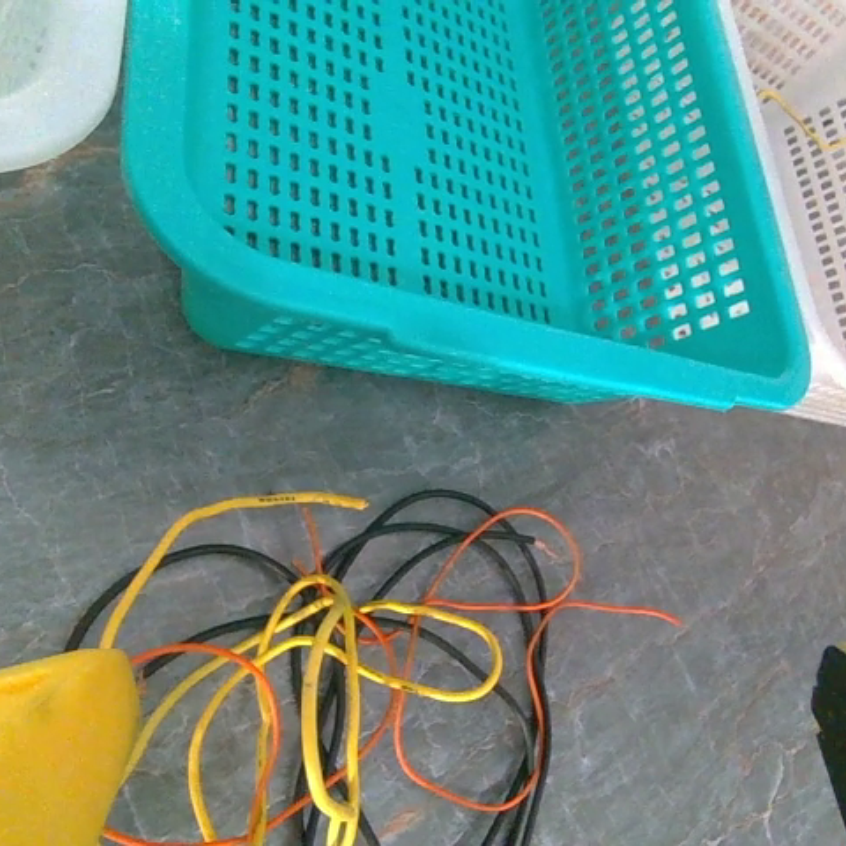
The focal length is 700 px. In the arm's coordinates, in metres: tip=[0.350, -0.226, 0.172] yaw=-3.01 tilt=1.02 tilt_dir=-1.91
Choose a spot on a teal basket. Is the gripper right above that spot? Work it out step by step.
Teal basket: at (436, 333)
Going straight down, the gripper lands at: (171, 704)
Gap right in the picture: about 0.025 m
Gap up in the picture: about 0.088 m
Picture right, in the arm's axes = (cos(yaw), sin(yaw)) = (cos(-3.01), sin(-3.01)) = (-0.991, -0.131)
Picture up, in the arm's axes = (-sin(yaw), cos(yaw)) = (0.131, -0.991)
Move = gap right * picture right + gap up * picture up = 0.025 * (-0.991, -0.131) + 0.088 * (0.131, -0.991) = (-0.013, -0.090) m
Goal = tip + move = (0.350, -0.226) + (-0.013, -0.090) = (0.337, -0.316) m
Distance to move = sqrt((-0.013)^2 + (-0.090)^2) = 0.091 m
Lined up (within 0.02 m)? 0.091 >= 0.02, so no
